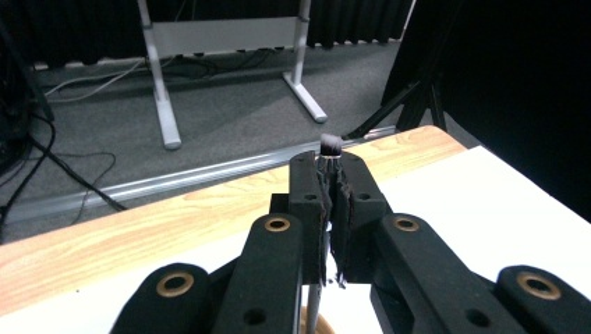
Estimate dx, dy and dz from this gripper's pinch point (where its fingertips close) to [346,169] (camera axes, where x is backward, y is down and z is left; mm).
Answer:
(16, -7, -7)

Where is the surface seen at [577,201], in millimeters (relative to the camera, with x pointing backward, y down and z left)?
(-1006, 113, -945)

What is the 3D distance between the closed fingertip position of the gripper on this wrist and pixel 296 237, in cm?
4.7

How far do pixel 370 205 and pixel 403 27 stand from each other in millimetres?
2754

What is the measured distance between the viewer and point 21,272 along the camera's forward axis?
0.307 metres

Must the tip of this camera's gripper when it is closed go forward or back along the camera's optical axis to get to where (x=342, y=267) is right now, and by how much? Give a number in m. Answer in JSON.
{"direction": "back", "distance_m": 0.027}

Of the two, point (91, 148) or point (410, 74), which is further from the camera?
point (410, 74)

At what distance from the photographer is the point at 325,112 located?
1.660 metres

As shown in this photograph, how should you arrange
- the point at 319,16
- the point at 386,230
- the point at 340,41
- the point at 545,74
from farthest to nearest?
1. the point at 340,41
2. the point at 319,16
3. the point at 545,74
4. the point at 386,230

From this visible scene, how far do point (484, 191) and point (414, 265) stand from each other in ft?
1.497

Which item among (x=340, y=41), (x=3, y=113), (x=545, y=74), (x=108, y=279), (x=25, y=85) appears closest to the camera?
(x=108, y=279)

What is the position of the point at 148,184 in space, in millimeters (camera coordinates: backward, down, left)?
(-1164, 66, 567)

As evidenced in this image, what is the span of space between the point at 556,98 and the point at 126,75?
198.7 cm

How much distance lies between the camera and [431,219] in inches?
15.37

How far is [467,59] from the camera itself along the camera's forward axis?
49.27 inches

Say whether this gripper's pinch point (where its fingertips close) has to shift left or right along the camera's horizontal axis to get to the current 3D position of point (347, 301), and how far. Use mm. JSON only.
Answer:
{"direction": "right", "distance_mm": 43}

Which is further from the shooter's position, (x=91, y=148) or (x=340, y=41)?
(x=340, y=41)

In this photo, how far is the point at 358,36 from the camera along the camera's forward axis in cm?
233.5

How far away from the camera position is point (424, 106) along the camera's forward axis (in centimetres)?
146.3

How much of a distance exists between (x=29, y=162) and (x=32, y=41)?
0.771 m

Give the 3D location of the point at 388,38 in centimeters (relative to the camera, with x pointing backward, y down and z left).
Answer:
(-243.6, -104.6, -74.9)

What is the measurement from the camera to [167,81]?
1.712 meters

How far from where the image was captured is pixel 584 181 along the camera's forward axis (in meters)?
0.975

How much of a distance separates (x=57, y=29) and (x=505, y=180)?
203.8 centimetres

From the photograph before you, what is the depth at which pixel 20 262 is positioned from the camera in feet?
1.030

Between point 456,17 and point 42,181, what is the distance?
5.623 feet

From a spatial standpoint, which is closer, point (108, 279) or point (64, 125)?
point (108, 279)
